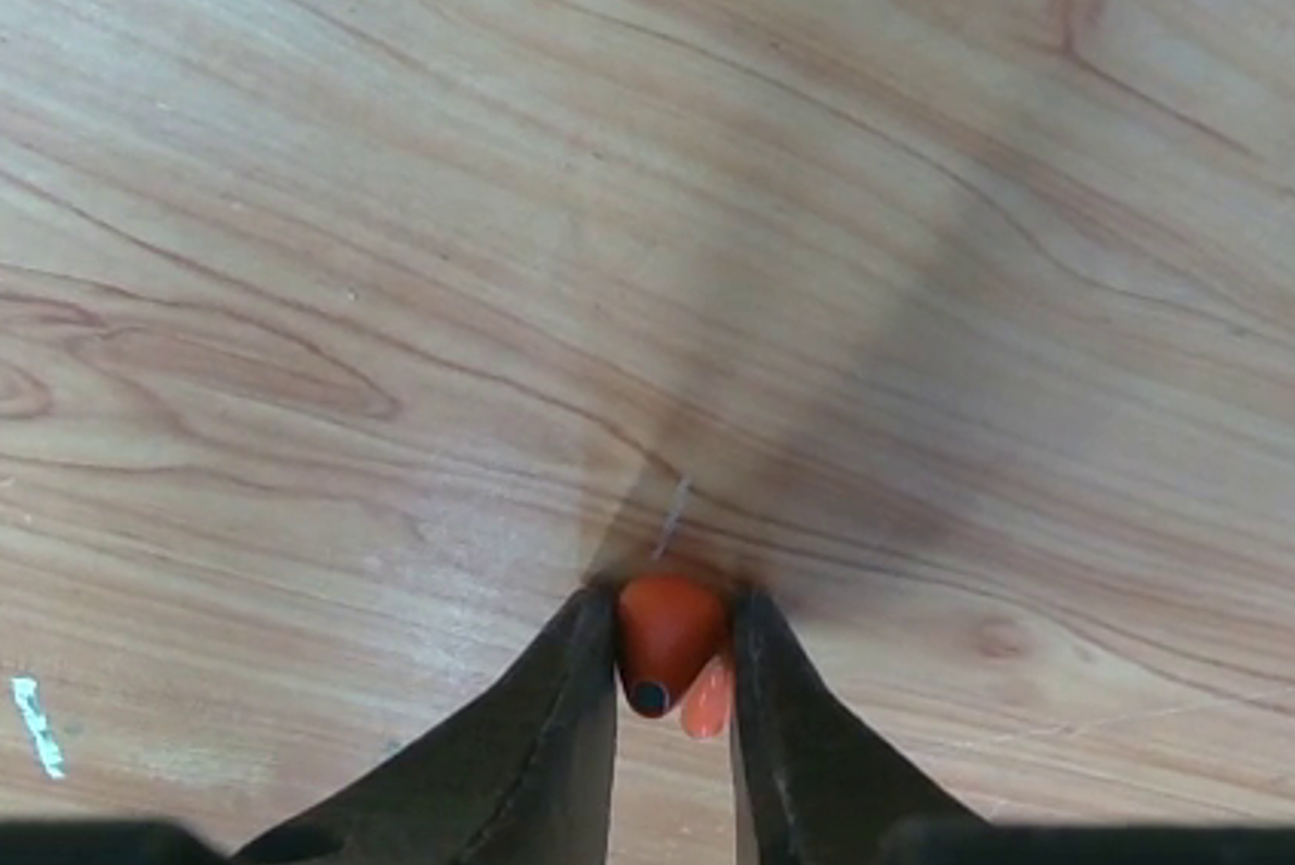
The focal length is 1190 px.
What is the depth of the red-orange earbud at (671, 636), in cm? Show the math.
Physical span: about 1.6 cm
Edge pixels: (671, 576), (671, 707)
Span in pixels = 707 - 576 = 131 px
Distance from the camera = focal length * physical span / span in pixels = 1190 * 1.6 / 131 = 14.5 cm
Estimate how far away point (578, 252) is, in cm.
11.3
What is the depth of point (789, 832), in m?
0.076
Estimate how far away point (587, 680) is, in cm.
11.4
